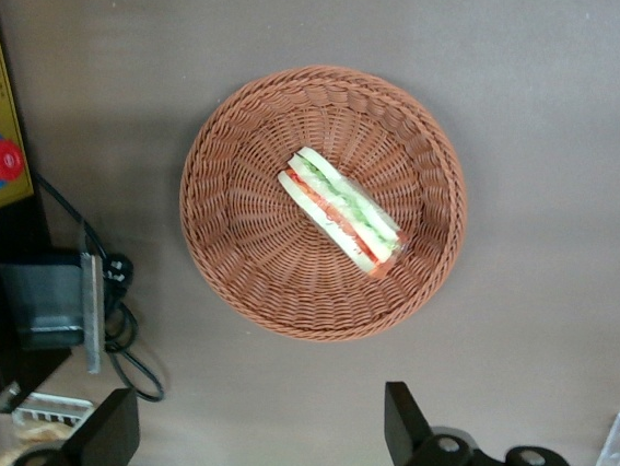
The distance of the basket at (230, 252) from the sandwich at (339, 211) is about 161 mm.
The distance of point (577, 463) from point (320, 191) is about 544 mm.
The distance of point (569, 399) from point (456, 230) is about 321 mm.
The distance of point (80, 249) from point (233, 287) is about 206 mm.
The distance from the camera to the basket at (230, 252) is 490 mm.
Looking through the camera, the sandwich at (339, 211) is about 390 mm away.
